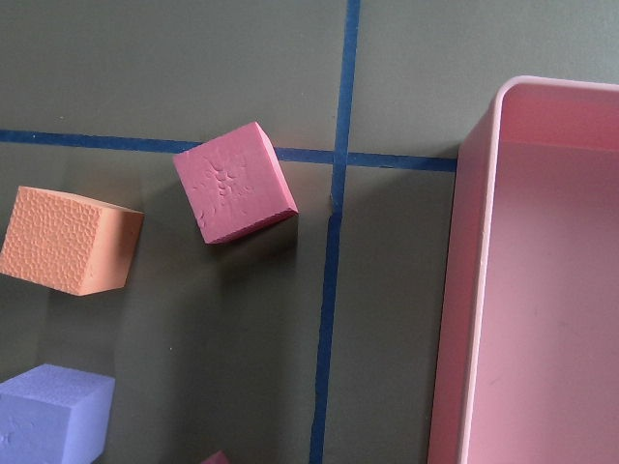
Any idea how far the spot at 251,355 is from the spot at 32,53? Use metres.
0.299 m.

Any idea how far the spot at 413,40 is from the spot at 332,185? Use metres.
0.126 m.

Any idea how far the spot at 278,291 is from the spot at 379,364? Use metres.
0.095 m.

Looking at this photo, what's the depth of the spot at 332,185? Use metres.
0.342 m.

How far does the camera sit from the spot at 413,40? Use metres.
0.339 m.

